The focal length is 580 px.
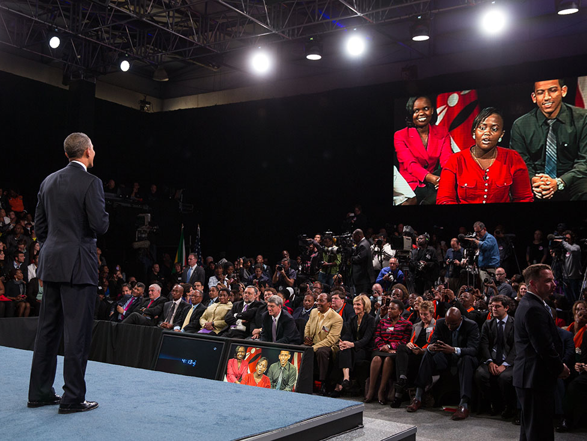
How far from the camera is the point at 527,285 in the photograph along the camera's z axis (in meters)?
3.63

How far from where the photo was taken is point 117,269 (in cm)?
1173

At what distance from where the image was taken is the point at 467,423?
5236 mm

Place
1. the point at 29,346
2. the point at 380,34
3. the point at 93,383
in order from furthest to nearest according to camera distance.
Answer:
1. the point at 380,34
2. the point at 29,346
3. the point at 93,383

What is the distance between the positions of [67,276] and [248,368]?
2773 millimetres

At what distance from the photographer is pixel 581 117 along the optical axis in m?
10.2

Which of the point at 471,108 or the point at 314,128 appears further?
the point at 314,128

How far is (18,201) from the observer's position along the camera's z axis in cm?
1249

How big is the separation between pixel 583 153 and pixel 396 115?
12.0 ft

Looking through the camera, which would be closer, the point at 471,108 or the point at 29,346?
the point at 29,346

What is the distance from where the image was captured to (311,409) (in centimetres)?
287

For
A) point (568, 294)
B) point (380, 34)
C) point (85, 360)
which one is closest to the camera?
point (85, 360)

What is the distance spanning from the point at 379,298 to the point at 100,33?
871 centimetres

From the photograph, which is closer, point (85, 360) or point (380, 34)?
point (85, 360)

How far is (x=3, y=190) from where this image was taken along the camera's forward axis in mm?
12954

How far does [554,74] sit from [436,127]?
2290 millimetres

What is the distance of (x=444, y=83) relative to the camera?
1191 centimetres

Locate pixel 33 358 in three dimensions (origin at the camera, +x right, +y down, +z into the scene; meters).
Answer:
(-1.13, 0.60, 2.51)

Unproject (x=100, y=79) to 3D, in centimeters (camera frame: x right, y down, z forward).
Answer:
(-518, -380, 1551)

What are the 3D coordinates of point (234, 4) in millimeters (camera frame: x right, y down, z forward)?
(-1264, -4581, 12307)

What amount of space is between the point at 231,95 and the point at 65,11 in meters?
5.20

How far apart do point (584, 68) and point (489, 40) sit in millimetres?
1976

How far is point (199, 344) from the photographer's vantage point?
5.27m
